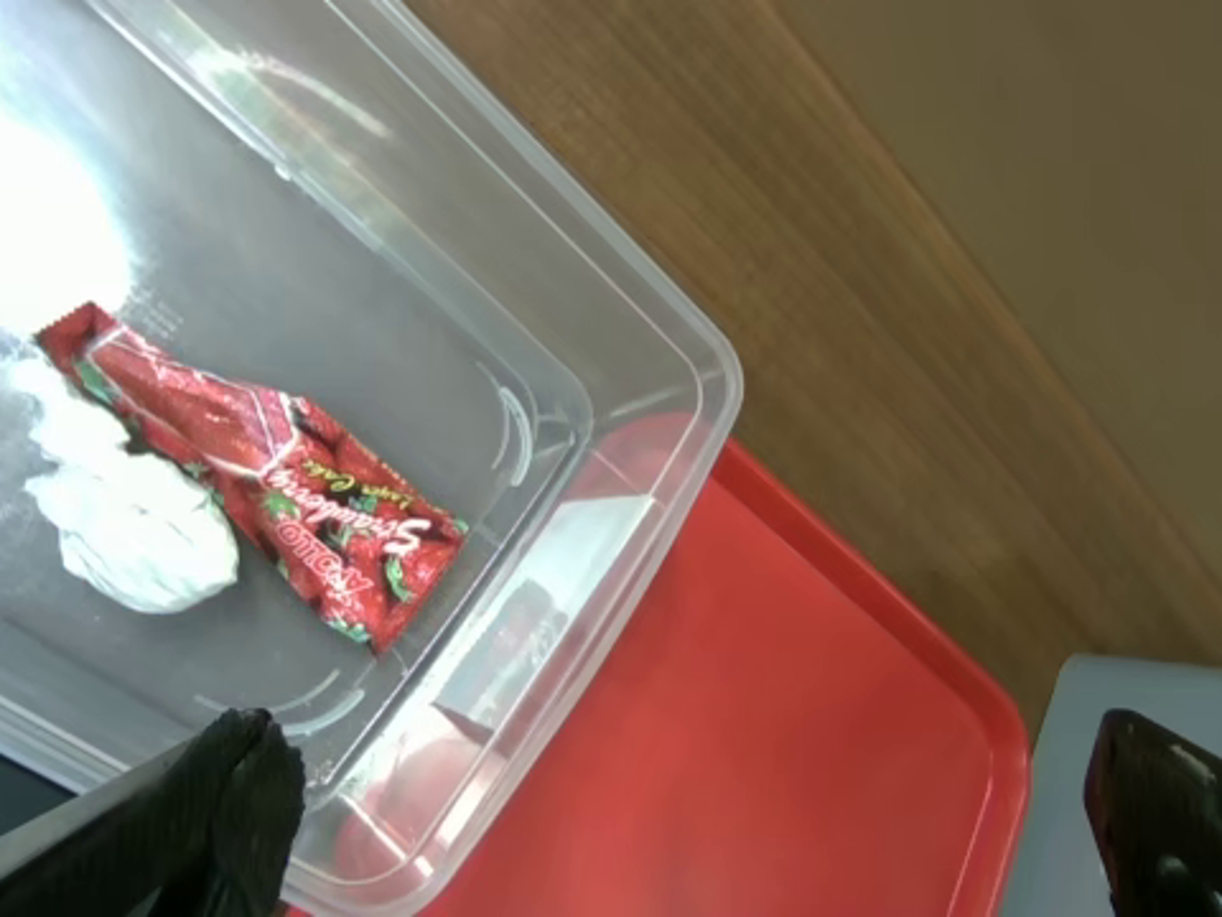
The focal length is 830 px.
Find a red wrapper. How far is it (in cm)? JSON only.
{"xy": [362, 543], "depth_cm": 27.4}
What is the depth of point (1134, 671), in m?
0.464
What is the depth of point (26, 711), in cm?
23.1
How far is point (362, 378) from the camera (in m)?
0.296
